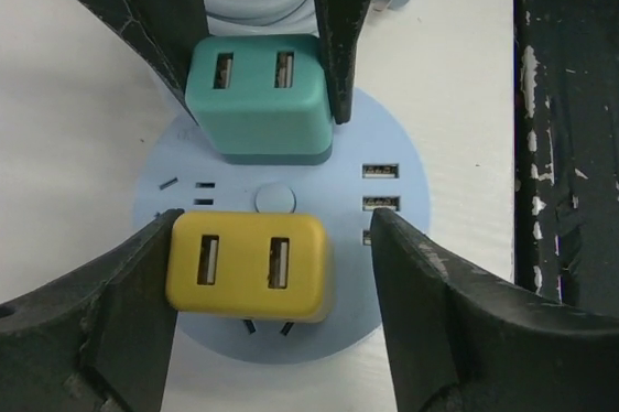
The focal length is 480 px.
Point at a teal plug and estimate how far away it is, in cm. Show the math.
Location: (257, 85)
Endpoints: (186, 102), (327, 99)
Size in the image = √((327 − 186)² + (102 − 99)²) = 141 px
Physical size ≈ 4.0 cm
Distance from the camera = focal length × physical size / size in the image = 480 × 4.0 / 141 = 13.6 cm
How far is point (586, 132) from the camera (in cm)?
22.9
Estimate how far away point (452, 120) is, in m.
0.232
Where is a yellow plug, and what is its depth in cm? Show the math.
Location: (250, 261)
Endpoints: (248, 317), (252, 212)
Size in the image = √((252 − 248)² + (317 − 212)²) = 105 px
Physical size ≈ 2.5 cm
Distance from the camera = focal length × physical size / size in the image = 480 × 2.5 / 105 = 11.4 cm
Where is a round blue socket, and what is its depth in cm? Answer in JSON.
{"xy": [370, 174], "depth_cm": 17.0}
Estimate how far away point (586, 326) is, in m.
0.062
